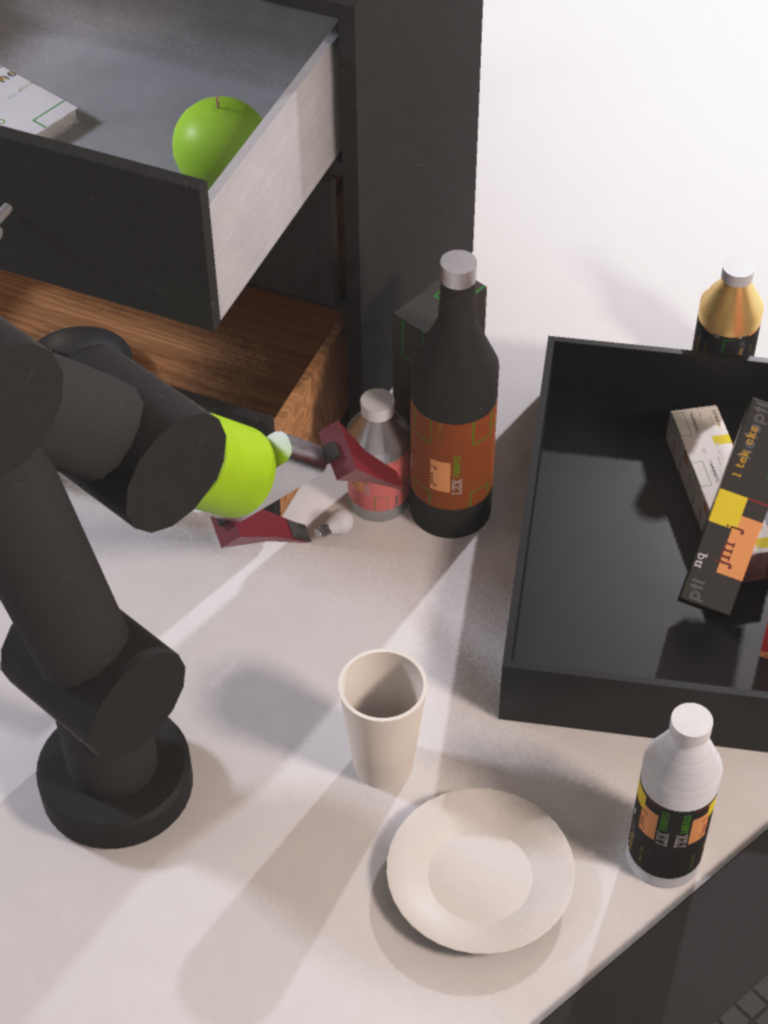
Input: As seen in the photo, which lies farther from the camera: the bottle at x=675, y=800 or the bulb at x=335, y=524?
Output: The bulb
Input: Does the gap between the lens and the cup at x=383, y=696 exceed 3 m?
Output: Nope
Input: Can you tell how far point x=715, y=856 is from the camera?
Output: 1.45 m
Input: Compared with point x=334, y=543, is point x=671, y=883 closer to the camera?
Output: Yep
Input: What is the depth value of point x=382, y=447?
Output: 1.62 m
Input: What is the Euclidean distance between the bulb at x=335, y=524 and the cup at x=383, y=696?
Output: 0.23 m
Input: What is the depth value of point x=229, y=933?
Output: 1.41 m
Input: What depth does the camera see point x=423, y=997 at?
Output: 1.37 m
